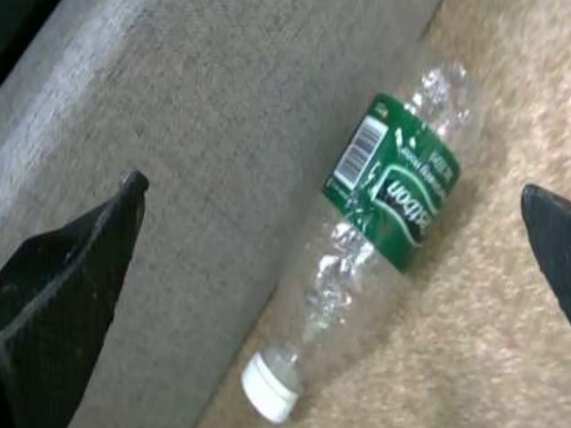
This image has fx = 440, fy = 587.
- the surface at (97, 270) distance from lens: 3.8 in.
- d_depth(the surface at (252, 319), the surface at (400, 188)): 2.8 in.
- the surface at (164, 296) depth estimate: 9.5 in.
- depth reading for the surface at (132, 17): 7.0 in.
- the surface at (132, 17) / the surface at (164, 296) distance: 4.4 in.
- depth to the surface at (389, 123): 9.0 in.
